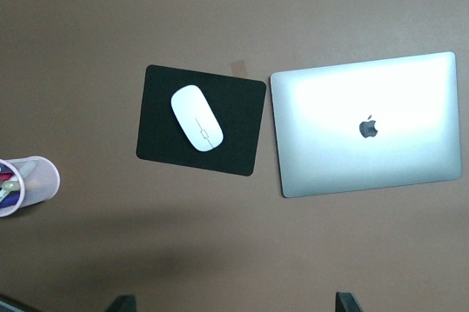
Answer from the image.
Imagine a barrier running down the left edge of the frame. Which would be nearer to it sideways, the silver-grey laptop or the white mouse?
the white mouse
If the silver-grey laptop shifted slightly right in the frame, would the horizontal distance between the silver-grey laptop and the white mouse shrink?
no
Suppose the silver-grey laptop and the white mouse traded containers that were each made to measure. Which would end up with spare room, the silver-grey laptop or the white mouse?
the white mouse
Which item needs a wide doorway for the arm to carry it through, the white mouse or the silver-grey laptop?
the silver-grey laptop
